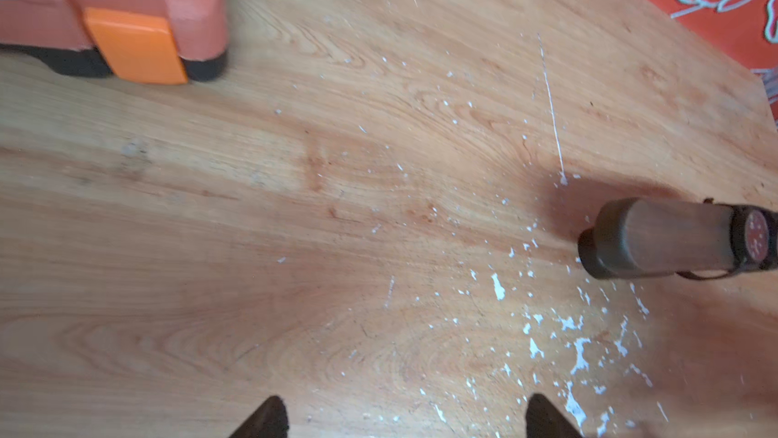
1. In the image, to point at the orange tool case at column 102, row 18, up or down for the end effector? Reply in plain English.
In image space, the end effector points at the orange tool case at column 102, row 18 after moving up.
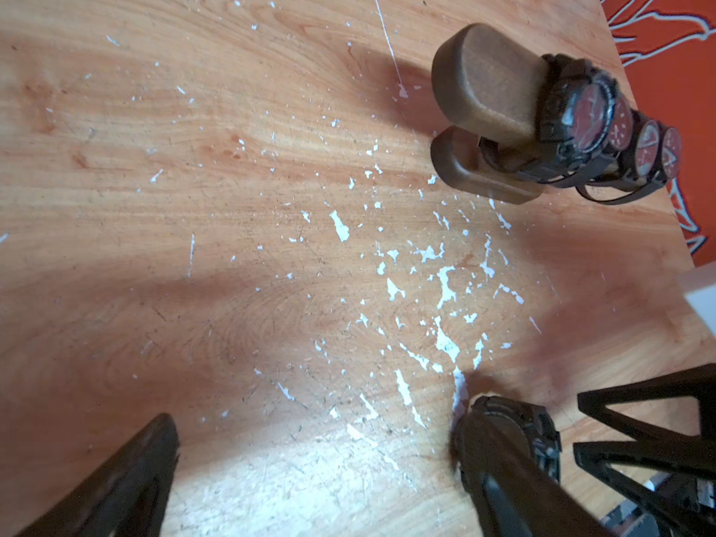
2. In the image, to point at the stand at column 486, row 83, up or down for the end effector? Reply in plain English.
In image space, the end effector points at the stand at column 486, row 83 after moving up.
